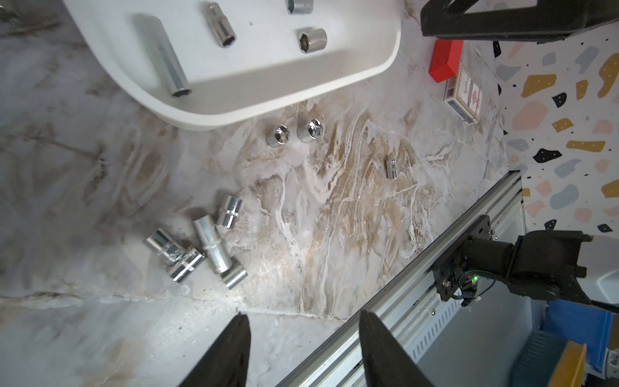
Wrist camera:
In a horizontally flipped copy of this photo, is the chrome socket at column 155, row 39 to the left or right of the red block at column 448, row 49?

Right

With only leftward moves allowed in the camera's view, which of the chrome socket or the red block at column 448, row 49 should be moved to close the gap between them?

The red block

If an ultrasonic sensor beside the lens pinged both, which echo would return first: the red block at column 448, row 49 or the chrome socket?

The chrome socket

